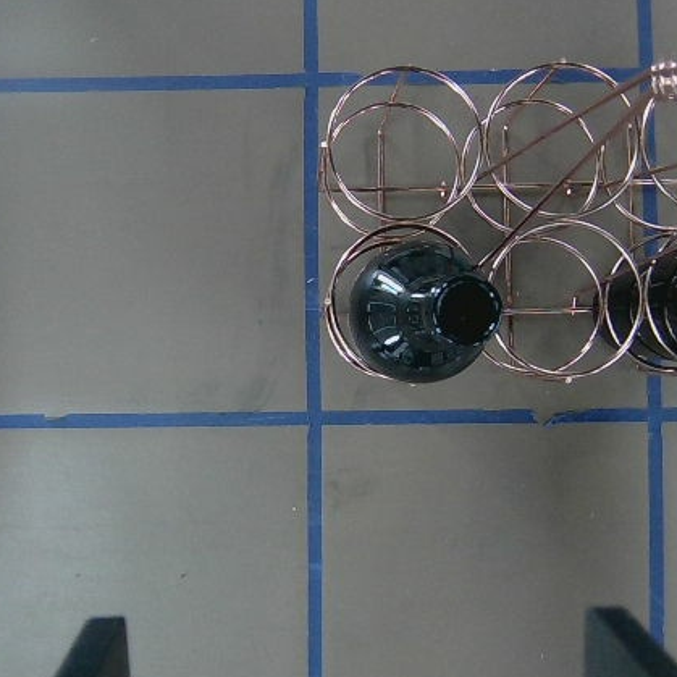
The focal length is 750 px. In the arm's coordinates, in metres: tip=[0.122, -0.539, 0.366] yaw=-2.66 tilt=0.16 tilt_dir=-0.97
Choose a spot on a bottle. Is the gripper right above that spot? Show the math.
Bottle: at (424, 311)
Spot straight below the gripper: (326, 470)
Offset right in the picture ≈ 0.035 m
Offset up in the picture ≈ 0.083 m
Picture right, in the arm's axes = (cos(yaw), sin(yaw)) = (cos(-2.66), sin(-2.66)) = (-0.886, -0.463)
Picture up, in the arm's axes = (-sin(yaw), cos(yaw)) = (0.463, -0.886)
Move = offset right × picture right + offset up × picture up = 0.035 × (-0.886, -0.463) + 0.083 × (0.463, -0.886) = (0.007, -0.090) m
New position = tip + move = (0.122, -0.539) + (0.007, -0.090) = (0.129, -0.629) m
Length of the move = √(0.007² + (-0.090)²) = 0.090 m
Lined up (within 0.02 m)? 0.090 ≥ 0.02, so no
